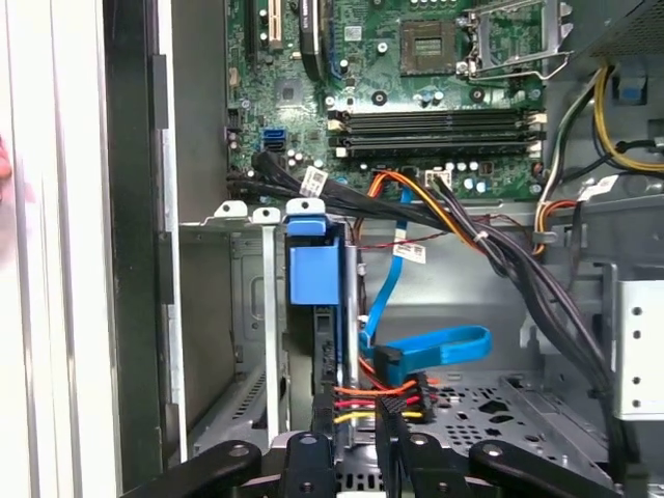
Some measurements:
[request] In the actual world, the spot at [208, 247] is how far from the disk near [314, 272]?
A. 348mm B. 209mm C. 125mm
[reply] C
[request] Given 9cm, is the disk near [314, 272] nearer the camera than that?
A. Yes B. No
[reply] B
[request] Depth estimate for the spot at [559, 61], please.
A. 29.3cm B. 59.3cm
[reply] A
